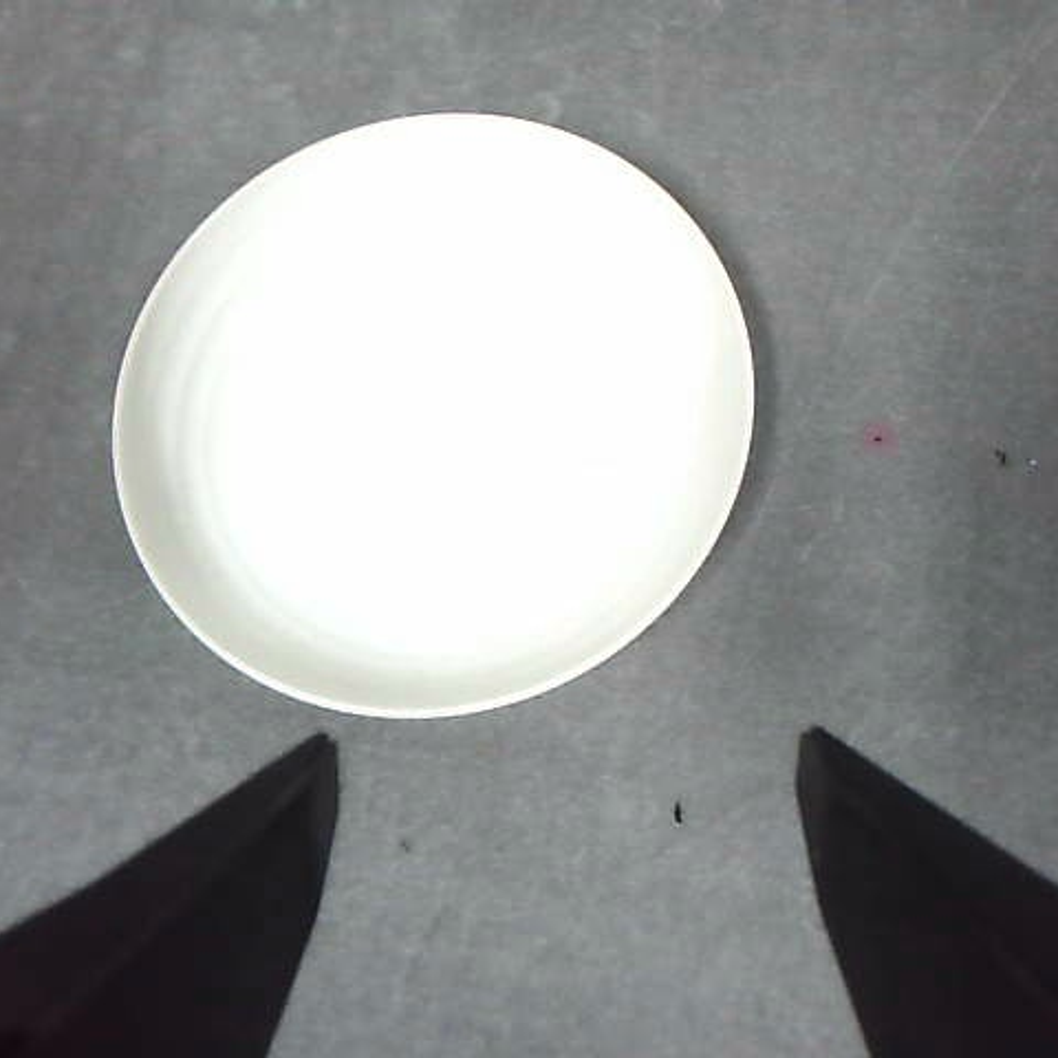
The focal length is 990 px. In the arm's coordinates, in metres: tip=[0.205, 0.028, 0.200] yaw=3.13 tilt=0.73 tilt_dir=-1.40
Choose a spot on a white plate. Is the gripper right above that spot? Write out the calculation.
White plate: pixel (437, 386)
Spot straight below the gripper: (658, 837)
Offset right in the image ≈ -0.070 m
Offset up in the image ≈ 0.145 m
Image right, in the arm's axes = (cos(yaw), sin(yaw)) = (cos(3.13), sin(3.13)) = (-1.000, 0.012)
Image up, in the arm's axes = (-sin(yaw), cos(yaw)) = (-0.012, -1.000)
Move = offset right * image right + offset up * image up = -0.070 * (-1.000, 0.012) + 0.145 * (-0.012, -1.000) = (0.068, -0.146) m
Target = tip + move = (0.205, 0.028) + (0.068, -0.146) = (0.273, -0.118) m
Distance to move = sqrt(0.068^2 + (-0.146)^2) = 0.161 m
Lined up (within 0.02 m)? 0.161 >= 0.02, so no
